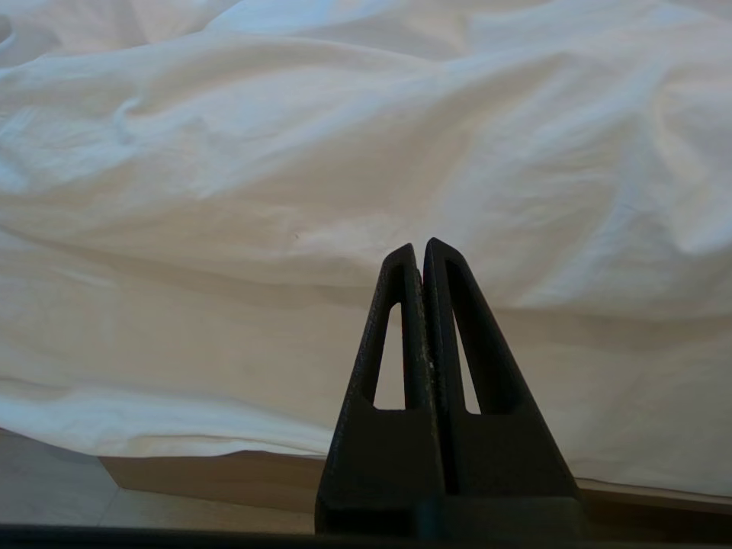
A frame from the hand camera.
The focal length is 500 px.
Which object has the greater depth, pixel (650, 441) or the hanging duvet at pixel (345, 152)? Pixel (650, 441)
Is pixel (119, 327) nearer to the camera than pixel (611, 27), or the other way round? Pixel (611, 27)
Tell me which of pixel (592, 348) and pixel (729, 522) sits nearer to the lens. Pixel (592, 348)
